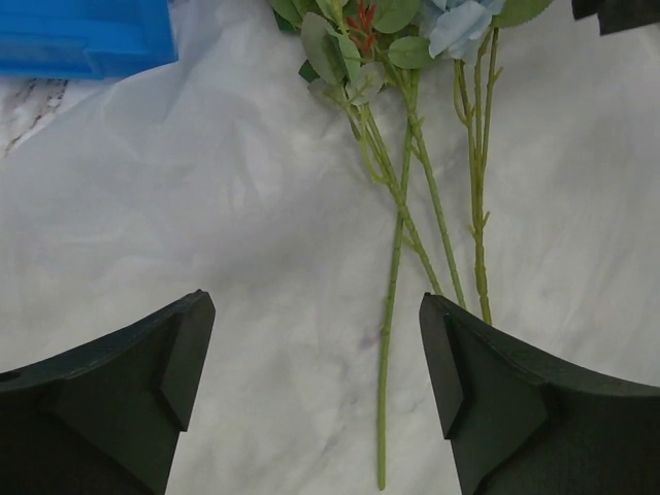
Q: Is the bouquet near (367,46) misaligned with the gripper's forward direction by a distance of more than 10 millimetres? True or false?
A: True
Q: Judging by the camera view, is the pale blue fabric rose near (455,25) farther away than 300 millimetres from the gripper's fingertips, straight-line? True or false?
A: False
